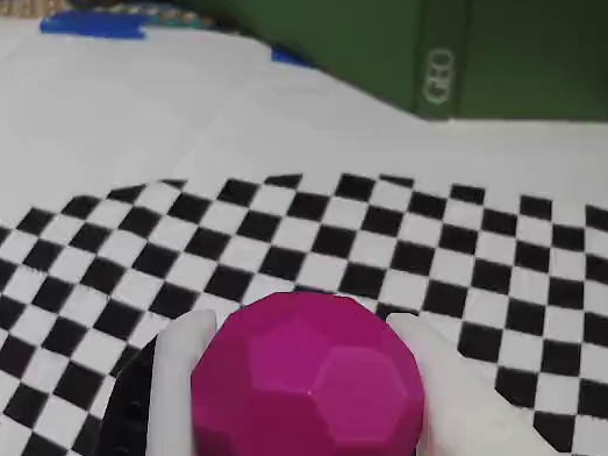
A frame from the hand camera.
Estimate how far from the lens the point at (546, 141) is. 14.9 in.
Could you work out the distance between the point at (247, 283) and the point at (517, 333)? Roughly 5.1 in.
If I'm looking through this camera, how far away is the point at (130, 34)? About 18.7 in from the camera.
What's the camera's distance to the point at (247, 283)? I'd estimate 11.8 in.
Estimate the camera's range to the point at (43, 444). That's 9.2 in.
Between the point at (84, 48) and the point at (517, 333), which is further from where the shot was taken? I think the point at (84, 48).
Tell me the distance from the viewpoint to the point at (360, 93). Estimated at 16.2 in.
